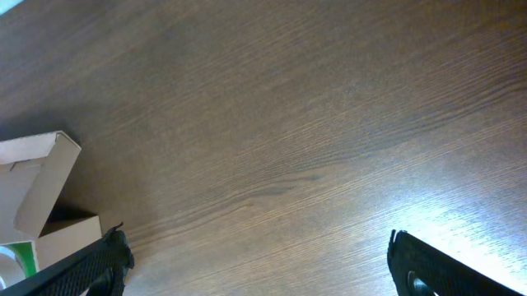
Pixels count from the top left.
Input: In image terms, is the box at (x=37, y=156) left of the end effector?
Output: yes
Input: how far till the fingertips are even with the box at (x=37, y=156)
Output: 0.247 m
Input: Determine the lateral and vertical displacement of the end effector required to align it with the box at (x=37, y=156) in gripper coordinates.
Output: left 0.305 m, down 0.090 m
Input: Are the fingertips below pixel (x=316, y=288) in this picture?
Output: no
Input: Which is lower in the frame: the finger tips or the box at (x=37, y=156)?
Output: the finger tips
